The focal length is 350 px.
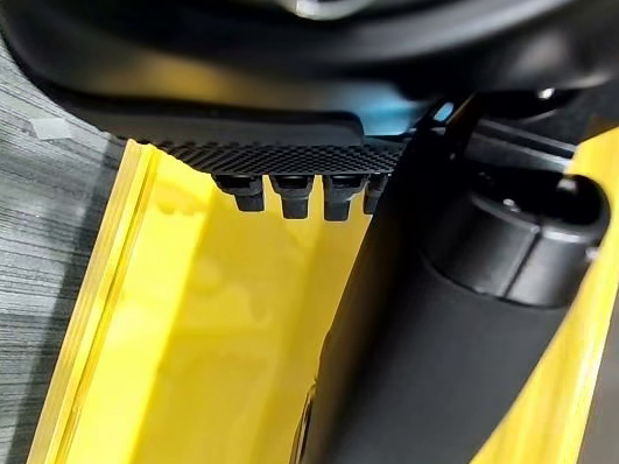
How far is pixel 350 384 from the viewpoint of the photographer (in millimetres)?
66

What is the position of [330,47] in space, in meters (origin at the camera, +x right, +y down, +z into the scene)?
(0.003, -0.023, 0.045)

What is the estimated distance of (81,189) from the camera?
0.47 meters

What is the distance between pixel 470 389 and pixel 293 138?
0.180ft

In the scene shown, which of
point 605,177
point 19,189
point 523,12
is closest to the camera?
point 523,12

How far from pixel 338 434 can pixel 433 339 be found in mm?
32

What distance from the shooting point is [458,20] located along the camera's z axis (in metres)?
0.04

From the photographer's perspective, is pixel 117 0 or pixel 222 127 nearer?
pixel 117 0

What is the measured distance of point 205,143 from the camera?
0.234 feet

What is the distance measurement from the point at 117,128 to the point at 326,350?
0.06 metres

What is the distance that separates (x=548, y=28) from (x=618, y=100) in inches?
0.76

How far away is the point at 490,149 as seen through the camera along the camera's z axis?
5.0 centimetres

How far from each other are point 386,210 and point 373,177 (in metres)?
0.07

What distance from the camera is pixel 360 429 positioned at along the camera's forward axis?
68mm

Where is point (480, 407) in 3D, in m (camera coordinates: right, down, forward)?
(0.030, 0.031, 0.061)

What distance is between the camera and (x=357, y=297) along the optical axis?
0.211 ft

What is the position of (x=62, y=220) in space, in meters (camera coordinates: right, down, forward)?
(-0.312, -0.014, 0.459)

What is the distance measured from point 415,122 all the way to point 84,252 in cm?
52.7

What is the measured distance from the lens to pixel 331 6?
0.04m

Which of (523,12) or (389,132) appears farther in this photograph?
(389,132)

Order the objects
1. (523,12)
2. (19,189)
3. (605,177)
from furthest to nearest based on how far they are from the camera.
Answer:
(19,189), (605,177), (523,12)

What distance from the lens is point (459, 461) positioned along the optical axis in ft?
0.23
